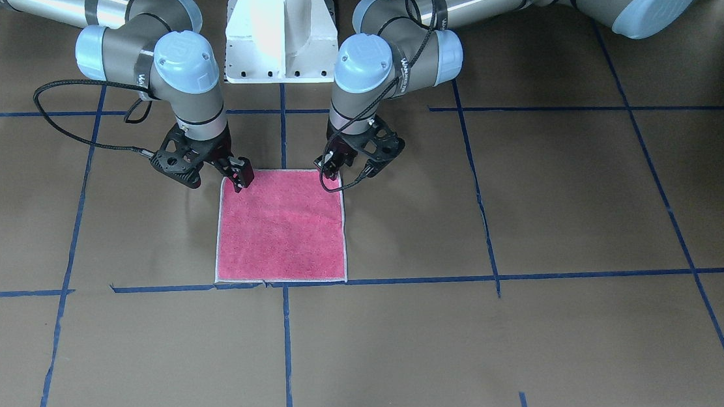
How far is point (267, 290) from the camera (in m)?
0.824
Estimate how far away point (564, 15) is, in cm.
115.3
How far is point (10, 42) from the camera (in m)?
1.043
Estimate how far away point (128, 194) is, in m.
0.893
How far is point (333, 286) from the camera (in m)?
0.837
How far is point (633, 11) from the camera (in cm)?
68.9
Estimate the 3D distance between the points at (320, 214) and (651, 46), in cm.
96.3
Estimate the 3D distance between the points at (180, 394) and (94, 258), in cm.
30.3
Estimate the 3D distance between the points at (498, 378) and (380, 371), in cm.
20.4
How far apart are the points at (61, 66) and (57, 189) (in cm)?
31.6
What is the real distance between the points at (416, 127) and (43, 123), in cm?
79.7
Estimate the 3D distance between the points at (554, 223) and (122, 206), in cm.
86.1
